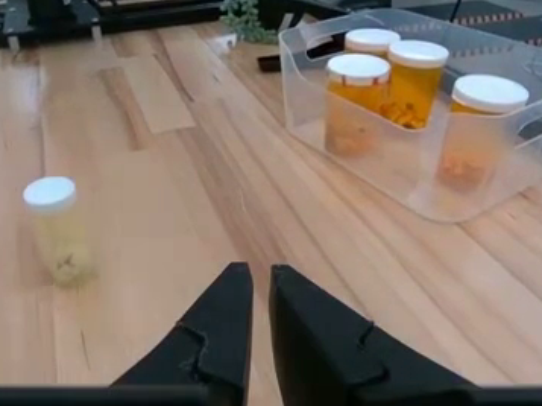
1. Sliding the white cap located at (492, 95) toward the small pale bottle located at (50, 192)? Push it right or left, as the camera sees it?
A: right B: left
B
2. If the image were mistakenly rotated a full 360 degrees, which side of centre would the white cap located at (492, 95) land on, left or right?
A: left B: right
B
3. Cutting the print down the middle and keeping only the left piece, would you still have most of the small pale bottle located at (50, 192)?
A: yes B: no
A
4. Cutting away the image from the bottom up, is the white cap located at (492, 95) gone before the small pale bottle located at (50, 192)?
A: yes B: no
B
